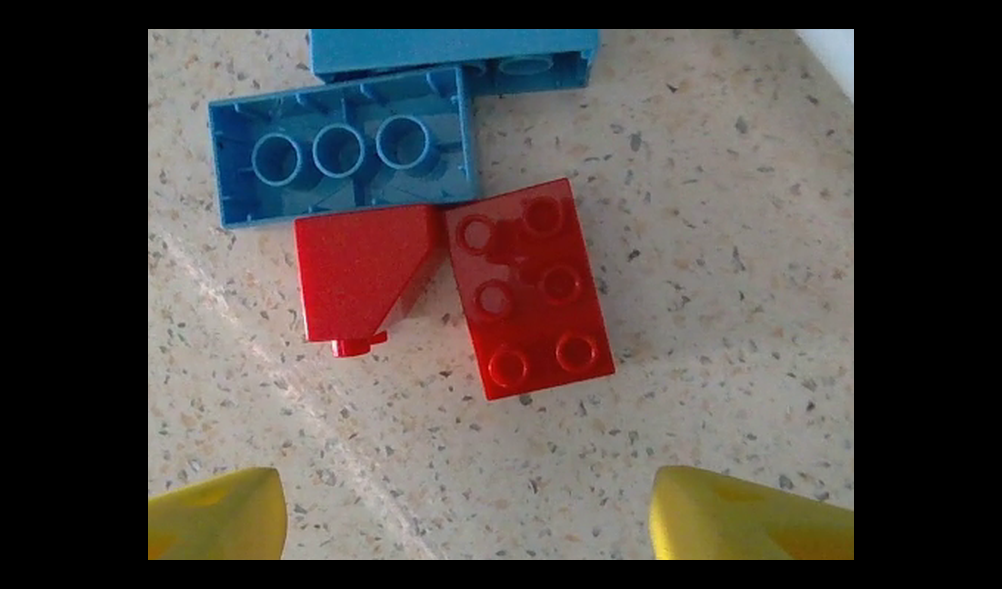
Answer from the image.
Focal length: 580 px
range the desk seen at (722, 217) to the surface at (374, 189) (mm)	90
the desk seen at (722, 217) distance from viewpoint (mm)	153
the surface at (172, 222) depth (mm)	163
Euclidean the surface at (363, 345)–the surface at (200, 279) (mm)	63
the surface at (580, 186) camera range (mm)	154
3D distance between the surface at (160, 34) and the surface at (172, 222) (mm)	55
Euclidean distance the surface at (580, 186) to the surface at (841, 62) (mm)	62
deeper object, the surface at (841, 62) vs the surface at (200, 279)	surface at (200, 279)
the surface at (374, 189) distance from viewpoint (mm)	144
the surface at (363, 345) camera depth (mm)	138
